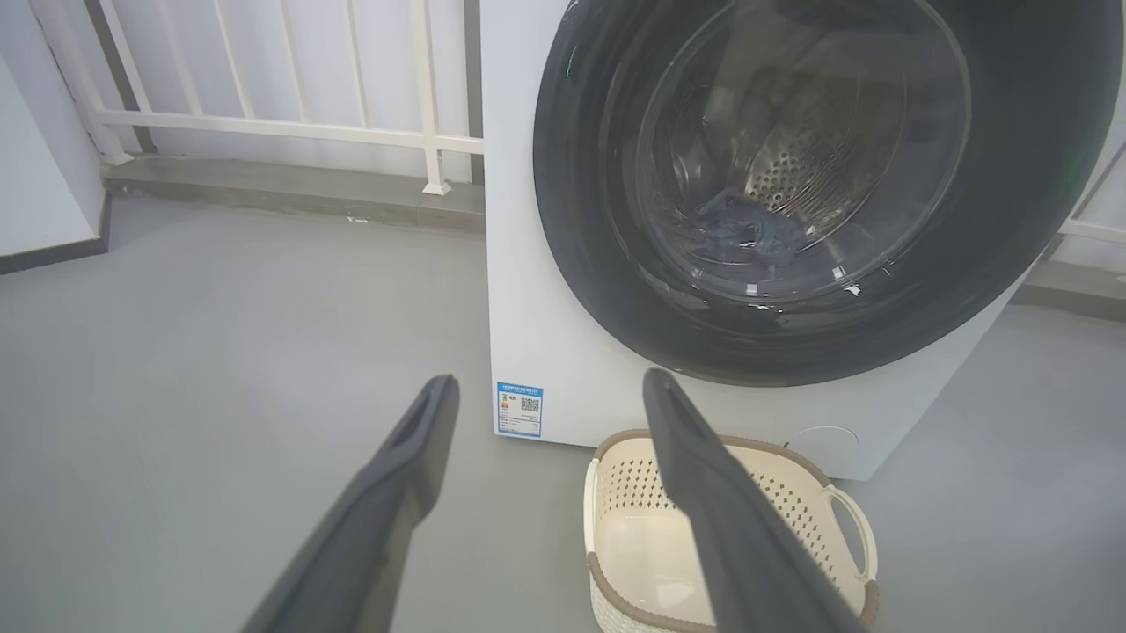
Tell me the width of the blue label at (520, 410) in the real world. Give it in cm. I'd say 7 cm.
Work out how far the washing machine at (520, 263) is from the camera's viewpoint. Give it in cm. It's about 49 cm away.
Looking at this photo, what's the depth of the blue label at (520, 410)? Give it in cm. Depth: 64 cm.
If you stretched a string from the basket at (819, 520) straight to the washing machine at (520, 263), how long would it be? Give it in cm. Best guess: 47 cm.
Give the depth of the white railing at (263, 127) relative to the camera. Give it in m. That's 1.25 m.
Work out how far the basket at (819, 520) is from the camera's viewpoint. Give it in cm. It's roughly 50 cm from the lens.
